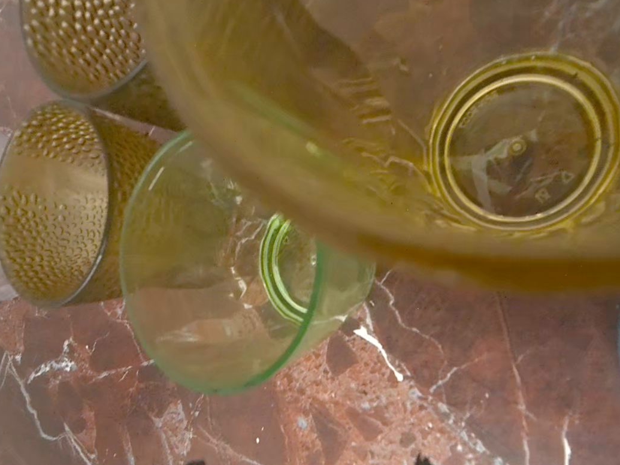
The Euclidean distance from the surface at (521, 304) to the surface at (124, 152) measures 0.15 metres.
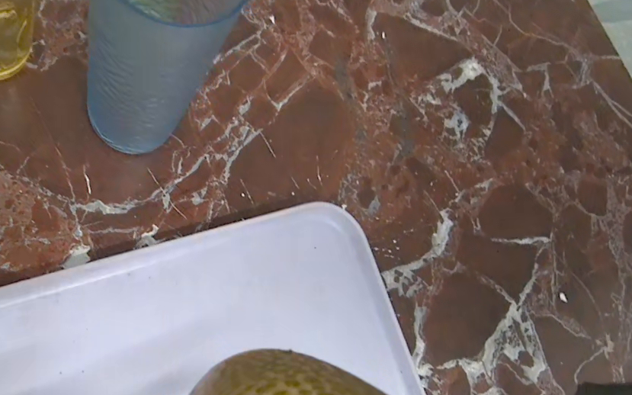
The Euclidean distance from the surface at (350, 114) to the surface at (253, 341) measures 0.20 metres.
